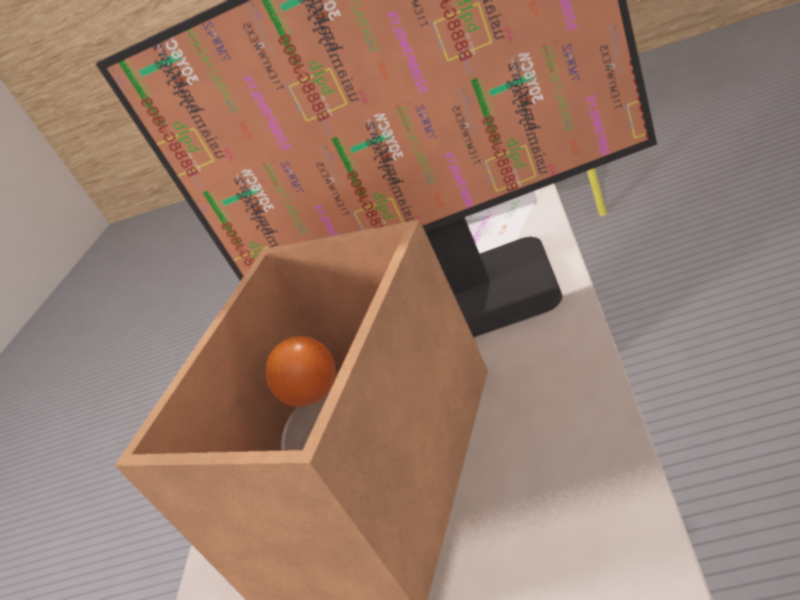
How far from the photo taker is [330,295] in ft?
2.650

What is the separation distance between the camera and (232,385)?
71.8 centimetres

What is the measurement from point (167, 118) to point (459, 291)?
0.424 metres

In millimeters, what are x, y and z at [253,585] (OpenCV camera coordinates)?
(-141, 276, 683)

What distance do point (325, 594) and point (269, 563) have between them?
0.060 m

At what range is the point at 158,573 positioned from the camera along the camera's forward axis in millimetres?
2075

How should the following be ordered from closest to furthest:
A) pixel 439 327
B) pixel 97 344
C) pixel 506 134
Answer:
pixel 439 327 < pixel 506 134 < pixel 97 344

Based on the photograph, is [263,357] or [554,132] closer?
[263,357]

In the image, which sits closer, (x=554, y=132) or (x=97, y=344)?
(x=554, y=132)

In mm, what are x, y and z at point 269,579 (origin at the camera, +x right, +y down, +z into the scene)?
(-122, 262, 663)

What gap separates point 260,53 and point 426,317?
335mm

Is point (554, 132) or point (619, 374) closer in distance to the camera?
point (619, 374)

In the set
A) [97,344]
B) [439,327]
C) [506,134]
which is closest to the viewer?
[439,327]

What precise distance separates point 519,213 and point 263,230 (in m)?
0.402

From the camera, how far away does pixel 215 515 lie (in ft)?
1.981

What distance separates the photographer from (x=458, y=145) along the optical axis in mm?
824

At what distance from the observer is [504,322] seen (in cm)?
87.5

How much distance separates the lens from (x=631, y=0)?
336.3cm

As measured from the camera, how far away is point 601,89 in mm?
792

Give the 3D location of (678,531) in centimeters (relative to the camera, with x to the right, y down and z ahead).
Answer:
(23.3, 19.3, 59.1)

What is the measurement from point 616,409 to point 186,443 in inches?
16.58

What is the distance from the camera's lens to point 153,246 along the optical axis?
4.108m

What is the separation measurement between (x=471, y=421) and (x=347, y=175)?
32.1cm
